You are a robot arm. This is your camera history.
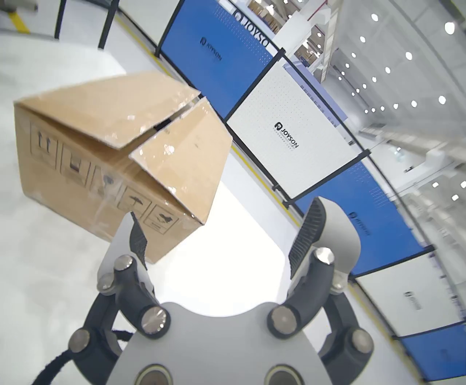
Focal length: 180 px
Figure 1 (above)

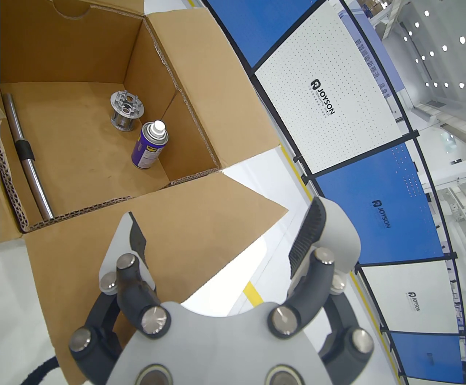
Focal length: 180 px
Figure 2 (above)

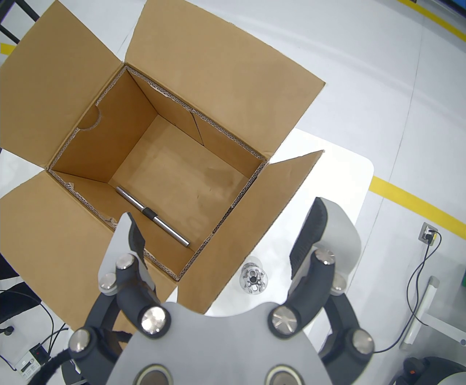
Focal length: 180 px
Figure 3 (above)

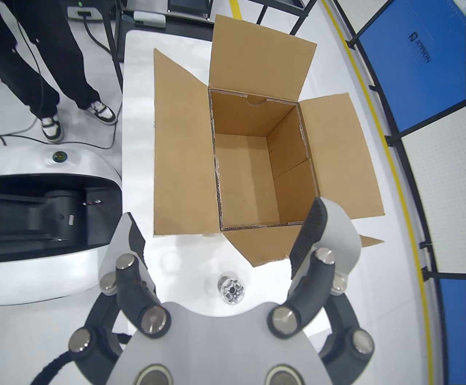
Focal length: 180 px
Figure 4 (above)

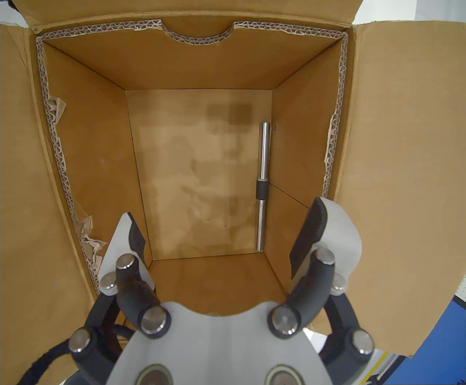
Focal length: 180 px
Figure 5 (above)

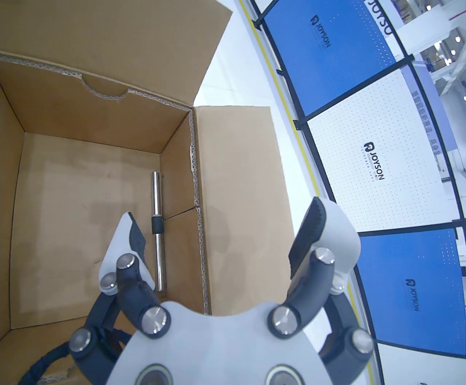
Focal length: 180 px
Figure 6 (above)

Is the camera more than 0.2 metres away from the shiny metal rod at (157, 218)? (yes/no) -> Yes.
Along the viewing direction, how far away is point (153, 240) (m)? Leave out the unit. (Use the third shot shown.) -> 0.33
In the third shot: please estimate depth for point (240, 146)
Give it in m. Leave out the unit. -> 0.28
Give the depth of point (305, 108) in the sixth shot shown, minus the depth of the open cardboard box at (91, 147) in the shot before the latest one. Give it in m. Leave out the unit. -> 1.89
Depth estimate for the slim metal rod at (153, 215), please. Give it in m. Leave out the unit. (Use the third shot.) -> 0.41
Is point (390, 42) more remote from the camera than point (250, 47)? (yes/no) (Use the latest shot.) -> No.
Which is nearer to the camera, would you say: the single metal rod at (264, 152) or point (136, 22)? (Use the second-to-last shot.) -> point (136, 22)
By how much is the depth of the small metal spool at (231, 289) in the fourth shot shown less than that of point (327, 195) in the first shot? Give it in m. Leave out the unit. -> 1.91
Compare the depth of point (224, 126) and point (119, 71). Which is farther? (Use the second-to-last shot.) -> point (224, 126)
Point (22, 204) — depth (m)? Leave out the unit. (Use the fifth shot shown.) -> 0.12
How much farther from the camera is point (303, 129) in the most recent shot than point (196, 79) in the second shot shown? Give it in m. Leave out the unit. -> 1.90
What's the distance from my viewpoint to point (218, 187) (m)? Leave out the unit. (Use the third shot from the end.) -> 0.32
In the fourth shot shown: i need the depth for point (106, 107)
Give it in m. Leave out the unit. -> 1.00
